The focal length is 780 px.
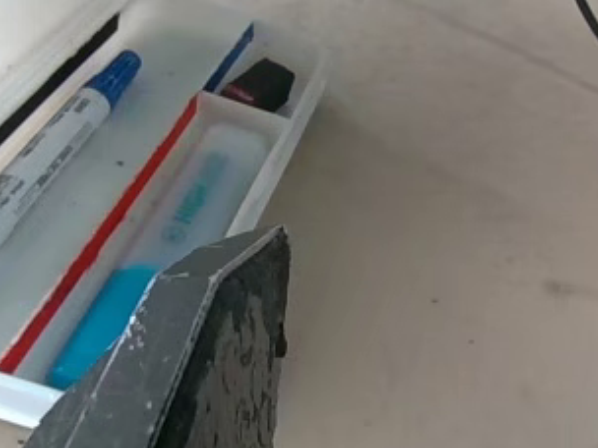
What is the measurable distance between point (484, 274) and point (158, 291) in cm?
21.1

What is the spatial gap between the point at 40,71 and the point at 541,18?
10.37 inches

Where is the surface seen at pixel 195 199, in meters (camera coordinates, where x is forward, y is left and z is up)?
(0.277, 0.035, 0.009)

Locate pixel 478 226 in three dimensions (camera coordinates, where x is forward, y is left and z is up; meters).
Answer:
(0.291, -0.069, -0.001)

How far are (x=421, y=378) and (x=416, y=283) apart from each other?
38 millimetres

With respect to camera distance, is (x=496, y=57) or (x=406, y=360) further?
(x=496, y=57)

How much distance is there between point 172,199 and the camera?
10.83 inches

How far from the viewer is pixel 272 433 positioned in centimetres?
9.5

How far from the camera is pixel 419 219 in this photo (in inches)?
11.35

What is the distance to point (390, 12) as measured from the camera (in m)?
0.391

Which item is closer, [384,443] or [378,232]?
[384,443]

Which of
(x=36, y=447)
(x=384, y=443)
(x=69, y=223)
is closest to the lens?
(x=36, y=447)

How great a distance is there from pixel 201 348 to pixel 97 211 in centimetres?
20.3

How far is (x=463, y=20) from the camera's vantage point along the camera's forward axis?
1.308 ft

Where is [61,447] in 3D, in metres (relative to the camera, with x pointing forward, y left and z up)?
(0.066, 0.019, -0.018)

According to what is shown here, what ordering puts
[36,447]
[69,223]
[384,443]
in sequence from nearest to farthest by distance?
[36,447]
[384,443]
[69,223]

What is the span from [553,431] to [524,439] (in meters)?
0.011

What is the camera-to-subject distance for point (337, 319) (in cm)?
25.0

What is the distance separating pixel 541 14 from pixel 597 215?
0.160 meters

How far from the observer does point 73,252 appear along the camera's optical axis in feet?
0.831

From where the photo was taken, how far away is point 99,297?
24.3cm

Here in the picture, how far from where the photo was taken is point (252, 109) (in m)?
0.313
